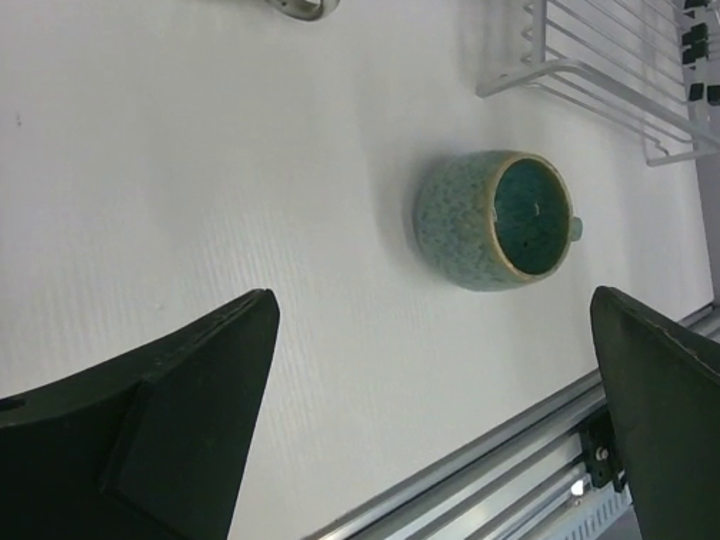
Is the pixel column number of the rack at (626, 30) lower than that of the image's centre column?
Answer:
no
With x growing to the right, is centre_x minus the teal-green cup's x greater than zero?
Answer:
no
